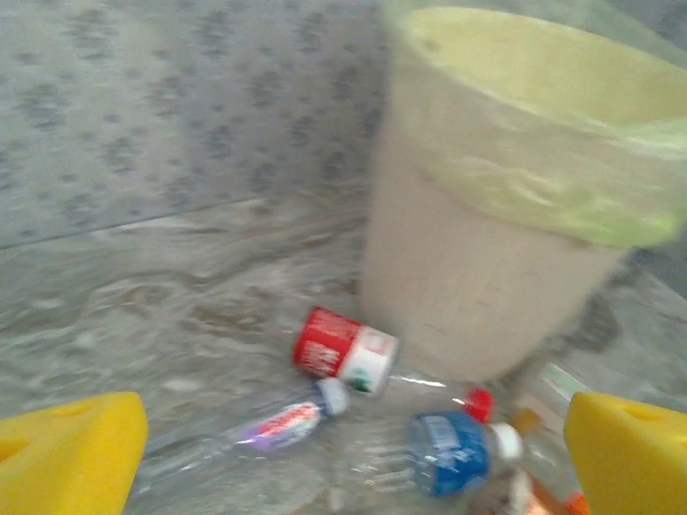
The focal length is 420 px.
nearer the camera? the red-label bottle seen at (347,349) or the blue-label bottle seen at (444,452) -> blue-label bottle
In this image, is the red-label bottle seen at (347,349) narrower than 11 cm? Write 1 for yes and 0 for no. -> 1
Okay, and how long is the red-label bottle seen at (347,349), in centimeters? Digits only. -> 8.9
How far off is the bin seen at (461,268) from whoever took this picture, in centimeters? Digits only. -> 33.2
